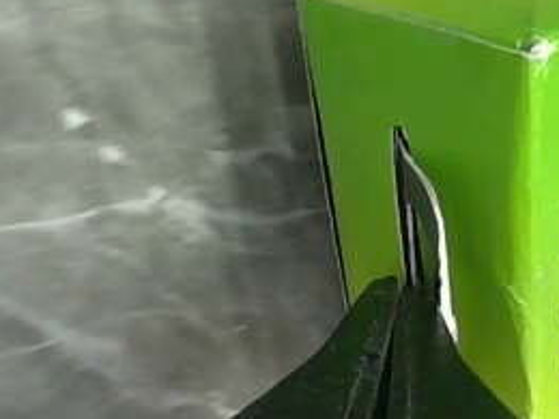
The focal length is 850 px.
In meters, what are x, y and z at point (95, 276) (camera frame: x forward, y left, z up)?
(0.177, 0.036, -0.013)

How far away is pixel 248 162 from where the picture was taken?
7.47 inches

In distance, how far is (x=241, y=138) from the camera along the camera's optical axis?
0.19 meters

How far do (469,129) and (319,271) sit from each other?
3.69 inches

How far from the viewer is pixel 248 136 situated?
0.19 m

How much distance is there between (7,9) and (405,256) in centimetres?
8.0

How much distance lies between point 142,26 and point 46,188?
0.04 m

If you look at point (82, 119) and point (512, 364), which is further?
point (82, 119)

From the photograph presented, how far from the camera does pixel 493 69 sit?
11.7 cm

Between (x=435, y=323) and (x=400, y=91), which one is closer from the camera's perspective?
(x=435, y=323)

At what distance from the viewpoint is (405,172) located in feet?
0.46

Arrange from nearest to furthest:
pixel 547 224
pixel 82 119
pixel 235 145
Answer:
pixel 547 224 < pixel 82 119 < pixel 235 145

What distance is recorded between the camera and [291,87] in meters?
0.19

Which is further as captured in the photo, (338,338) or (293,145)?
(293,145)

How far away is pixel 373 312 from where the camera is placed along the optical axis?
123mm

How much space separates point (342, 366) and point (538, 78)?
0.05 metres

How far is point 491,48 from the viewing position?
11.6 centimetres

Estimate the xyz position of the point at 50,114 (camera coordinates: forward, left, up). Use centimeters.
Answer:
(16.1, 4.1, 1.7)

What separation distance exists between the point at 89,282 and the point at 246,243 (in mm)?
37

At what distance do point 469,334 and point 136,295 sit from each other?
7.5 centimetres

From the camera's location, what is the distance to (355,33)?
5.52 inches

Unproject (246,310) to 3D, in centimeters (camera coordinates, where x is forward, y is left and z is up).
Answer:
(20.4, 0.7, -2.4)

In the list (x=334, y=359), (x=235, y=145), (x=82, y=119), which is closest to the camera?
(x=334, y=359)
